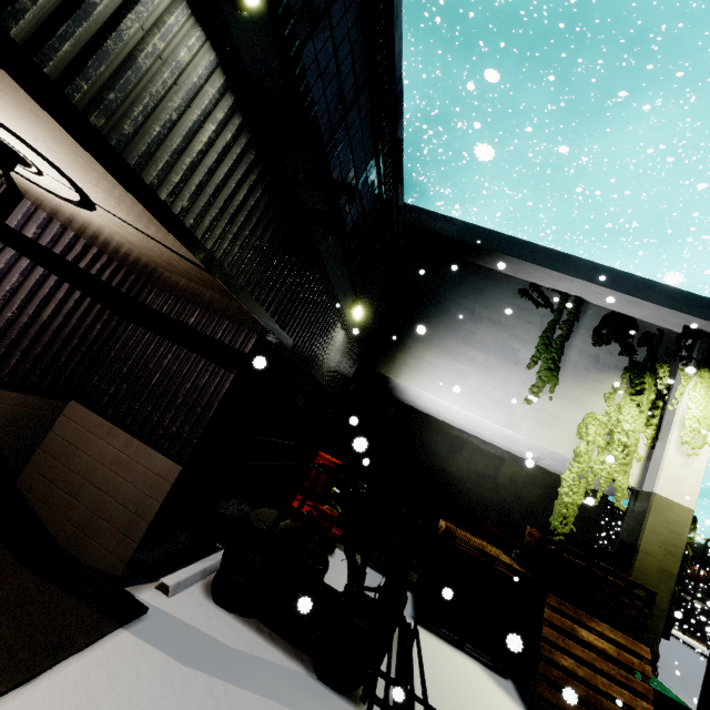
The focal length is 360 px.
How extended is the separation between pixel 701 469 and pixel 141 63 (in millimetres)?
13604

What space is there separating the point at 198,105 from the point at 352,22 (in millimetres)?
2756

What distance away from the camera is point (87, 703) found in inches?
112

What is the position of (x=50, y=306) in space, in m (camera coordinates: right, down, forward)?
(-3.60, -0.57, 4.20)

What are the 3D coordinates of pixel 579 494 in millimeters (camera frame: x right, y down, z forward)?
(6279, 3891, 9922)

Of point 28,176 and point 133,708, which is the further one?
point 133,708

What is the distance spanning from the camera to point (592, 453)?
33.5ft

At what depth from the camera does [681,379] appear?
10016 millimetres

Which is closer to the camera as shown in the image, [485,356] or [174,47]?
[174,47]

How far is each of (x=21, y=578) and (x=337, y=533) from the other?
254 inches

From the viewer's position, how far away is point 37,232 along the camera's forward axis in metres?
3.78

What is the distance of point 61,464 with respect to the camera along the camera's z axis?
465 cm

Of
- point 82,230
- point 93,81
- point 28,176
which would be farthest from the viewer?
point 82,230

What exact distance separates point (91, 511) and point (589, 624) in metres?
8.87

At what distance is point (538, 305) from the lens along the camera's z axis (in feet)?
38.4

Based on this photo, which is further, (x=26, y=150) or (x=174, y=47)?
(x=174, y=47)

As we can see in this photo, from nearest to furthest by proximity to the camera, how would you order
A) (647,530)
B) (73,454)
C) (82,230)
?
1. (82,230)
2. (73,454)
3. (647,530)

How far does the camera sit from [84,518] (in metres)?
4.40

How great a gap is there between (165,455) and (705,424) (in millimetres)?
12811

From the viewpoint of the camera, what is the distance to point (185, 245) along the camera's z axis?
2.46 metres

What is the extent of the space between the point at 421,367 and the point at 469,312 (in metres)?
2.55

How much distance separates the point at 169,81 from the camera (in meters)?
2.41

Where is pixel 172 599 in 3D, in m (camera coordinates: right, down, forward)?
(-2.30, 3.08, 4.47)
